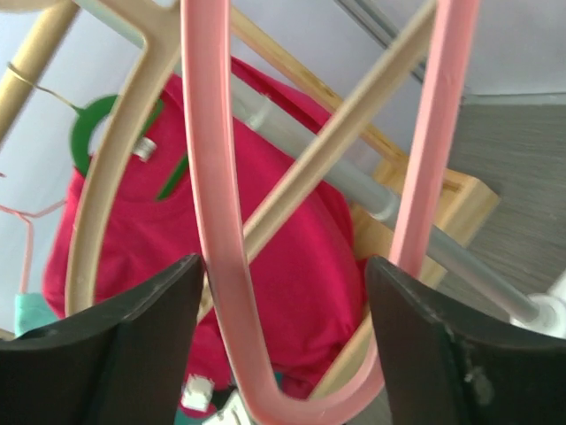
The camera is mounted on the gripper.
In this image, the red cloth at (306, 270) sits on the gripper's right.
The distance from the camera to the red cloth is 55.8 centimetres.
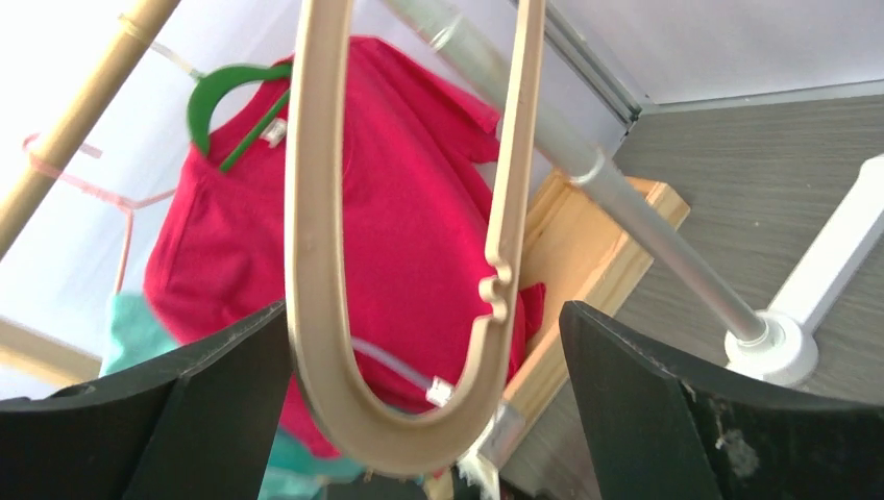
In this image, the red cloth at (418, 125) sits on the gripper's left.
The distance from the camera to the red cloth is 55.5 centimetres.
